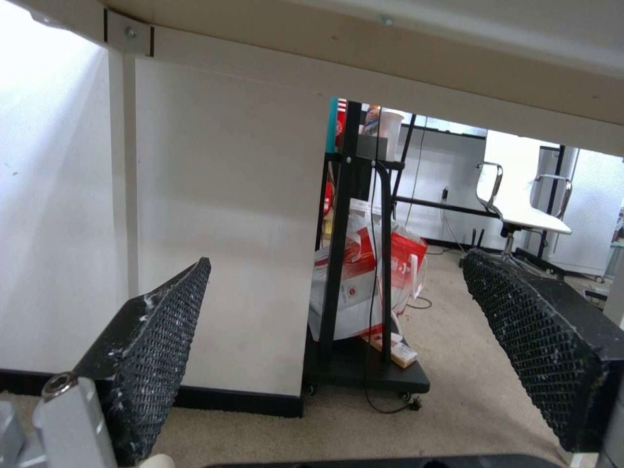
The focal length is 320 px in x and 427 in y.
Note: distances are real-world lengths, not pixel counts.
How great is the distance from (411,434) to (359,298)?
0.327 metres

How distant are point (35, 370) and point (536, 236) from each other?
3490 mm

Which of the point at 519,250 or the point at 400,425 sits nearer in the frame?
the point at 400,425

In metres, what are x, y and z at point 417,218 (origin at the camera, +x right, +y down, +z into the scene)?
(1.007, -0.143, 2.970)

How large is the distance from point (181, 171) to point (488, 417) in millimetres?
1095

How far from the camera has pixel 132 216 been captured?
645 millimetres

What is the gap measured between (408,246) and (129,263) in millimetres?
908

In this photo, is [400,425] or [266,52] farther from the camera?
[400,425]

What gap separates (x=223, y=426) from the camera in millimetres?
808

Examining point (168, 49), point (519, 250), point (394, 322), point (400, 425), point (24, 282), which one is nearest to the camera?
point (168, 49)

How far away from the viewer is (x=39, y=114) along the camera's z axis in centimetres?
68.6

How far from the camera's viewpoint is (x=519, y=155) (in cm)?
245.7

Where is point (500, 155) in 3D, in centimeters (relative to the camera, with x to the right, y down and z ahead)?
(148.5, -48.8, 244.7)

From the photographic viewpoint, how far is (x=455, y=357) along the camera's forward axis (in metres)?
1.320

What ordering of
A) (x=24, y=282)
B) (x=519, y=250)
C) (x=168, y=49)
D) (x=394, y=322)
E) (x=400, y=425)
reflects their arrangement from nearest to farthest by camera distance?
(x=168, y=49) → (x=24, y=282) → (x=400, y=425) → (x=394, y=322) → (x=519, y=250)

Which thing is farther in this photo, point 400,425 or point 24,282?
point 400,425

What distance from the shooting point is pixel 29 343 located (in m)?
0.776

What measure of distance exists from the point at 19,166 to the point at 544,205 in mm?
3281

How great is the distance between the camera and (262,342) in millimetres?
834

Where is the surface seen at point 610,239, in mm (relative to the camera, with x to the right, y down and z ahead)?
(2648, 0, 2757)

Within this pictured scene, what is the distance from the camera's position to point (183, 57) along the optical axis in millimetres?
622

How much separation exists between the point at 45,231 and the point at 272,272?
0.532 metres

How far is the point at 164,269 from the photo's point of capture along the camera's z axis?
2.530 ft
